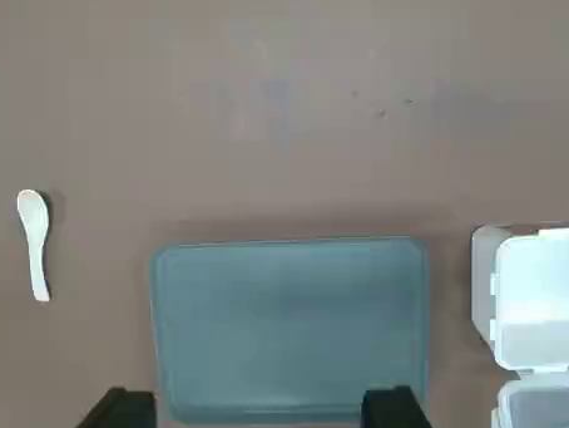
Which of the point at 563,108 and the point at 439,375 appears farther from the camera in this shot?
the point at 439,375

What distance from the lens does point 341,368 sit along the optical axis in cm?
62.4

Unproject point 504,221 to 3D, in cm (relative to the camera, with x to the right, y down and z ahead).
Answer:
(27.1, 0.9, 59.1)

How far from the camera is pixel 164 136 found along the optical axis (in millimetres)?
594

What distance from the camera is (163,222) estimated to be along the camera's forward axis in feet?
2.004

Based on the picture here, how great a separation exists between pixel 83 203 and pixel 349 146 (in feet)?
1.106

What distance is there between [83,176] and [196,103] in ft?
0.552

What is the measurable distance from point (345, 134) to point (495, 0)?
0.222m

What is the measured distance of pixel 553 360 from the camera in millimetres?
510

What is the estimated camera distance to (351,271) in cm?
60.3

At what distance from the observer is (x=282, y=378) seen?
2.062 ft

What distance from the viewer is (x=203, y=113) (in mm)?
587

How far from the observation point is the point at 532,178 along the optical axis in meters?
0.581

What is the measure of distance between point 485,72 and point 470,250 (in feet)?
0.694

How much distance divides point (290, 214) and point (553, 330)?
1.163 ft

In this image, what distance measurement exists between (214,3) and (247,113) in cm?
12.7

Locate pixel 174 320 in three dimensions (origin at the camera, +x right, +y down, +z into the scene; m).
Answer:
(-0.142, 0.138, 0.622)

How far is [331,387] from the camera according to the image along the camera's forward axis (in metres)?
0.629

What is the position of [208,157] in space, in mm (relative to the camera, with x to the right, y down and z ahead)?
(-92, -68, 595)
